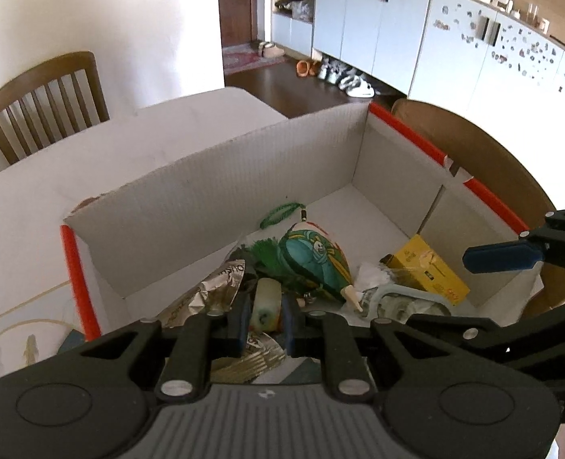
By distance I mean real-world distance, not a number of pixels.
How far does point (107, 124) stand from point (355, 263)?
437mm

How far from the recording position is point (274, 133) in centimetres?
22.8

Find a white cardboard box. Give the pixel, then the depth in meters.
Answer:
(228, 184), 0.235 meters

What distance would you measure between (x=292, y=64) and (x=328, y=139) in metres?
2.58

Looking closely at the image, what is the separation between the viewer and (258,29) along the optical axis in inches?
101.09

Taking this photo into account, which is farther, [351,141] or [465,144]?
[465,144]

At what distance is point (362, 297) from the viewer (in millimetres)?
194

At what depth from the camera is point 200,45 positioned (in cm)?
103.1

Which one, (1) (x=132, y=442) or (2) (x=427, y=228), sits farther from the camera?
(2) (x=427, y=228)

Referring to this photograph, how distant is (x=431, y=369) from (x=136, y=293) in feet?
0.82

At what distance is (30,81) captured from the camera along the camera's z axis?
64.2cm

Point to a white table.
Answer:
(27,208)

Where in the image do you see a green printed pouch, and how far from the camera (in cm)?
(313, 260), 21.1 cm

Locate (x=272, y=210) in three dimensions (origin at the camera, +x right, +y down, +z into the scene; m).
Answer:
(-0.010, -0.018, 0.291)

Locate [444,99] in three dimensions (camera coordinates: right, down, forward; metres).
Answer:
(1.004, -0.788, 1.542)

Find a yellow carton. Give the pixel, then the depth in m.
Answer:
(426, 268), 0.228 m

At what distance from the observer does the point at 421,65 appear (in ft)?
5.05

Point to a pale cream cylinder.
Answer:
(267, 305)

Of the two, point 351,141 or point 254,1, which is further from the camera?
point 254,1

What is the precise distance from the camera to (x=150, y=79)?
1015 mm

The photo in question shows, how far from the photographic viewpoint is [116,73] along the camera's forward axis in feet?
2.98

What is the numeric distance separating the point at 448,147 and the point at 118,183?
1.702 feet
